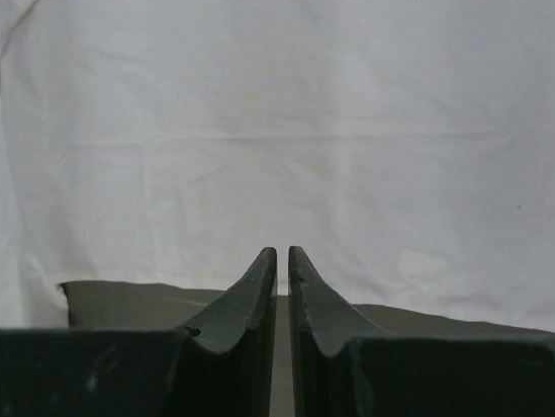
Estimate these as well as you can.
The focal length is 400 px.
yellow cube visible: no
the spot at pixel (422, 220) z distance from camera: 242 millimetres
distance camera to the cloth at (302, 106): 256 millimetres
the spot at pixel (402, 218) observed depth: 245 millimetres
